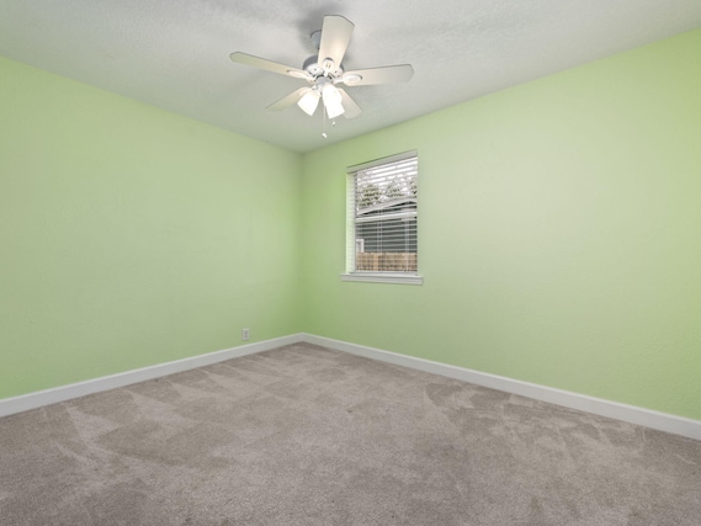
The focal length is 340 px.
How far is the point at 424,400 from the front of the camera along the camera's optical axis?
8.49 ft

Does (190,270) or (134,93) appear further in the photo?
(190,270)

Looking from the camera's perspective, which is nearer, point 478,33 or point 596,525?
point 596,525

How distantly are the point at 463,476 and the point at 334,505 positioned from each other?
67 cm

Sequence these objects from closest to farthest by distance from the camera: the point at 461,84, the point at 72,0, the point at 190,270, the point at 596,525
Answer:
the point at 596,525, the point at 72,0, the point at 461,84, the point at 190,270

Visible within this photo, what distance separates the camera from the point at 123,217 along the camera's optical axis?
289cm

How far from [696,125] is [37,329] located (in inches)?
181

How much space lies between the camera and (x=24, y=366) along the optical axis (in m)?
2.42

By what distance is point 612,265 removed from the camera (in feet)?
7.51

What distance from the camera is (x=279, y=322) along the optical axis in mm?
4185

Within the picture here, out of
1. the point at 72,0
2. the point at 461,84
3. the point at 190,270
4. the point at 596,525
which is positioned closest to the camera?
the point at 596,525

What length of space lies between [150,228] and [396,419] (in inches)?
104

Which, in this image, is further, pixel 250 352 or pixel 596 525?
pixel 250 352

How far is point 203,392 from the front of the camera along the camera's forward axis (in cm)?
275

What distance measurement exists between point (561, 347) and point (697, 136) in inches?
61.6

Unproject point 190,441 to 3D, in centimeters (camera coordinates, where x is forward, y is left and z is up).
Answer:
(201, 95, -106)

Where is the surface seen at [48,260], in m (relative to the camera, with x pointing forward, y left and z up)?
(2.52, 2.25, 0.02)

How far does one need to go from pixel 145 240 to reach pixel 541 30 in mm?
3376

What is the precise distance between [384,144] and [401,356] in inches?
87.4

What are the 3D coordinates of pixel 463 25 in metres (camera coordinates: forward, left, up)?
(2.00, -0.67, 1.41)

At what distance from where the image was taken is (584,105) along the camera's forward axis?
7.85 feet

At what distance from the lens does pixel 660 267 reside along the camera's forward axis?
6.99 ft

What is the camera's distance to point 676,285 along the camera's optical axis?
6.84 feet
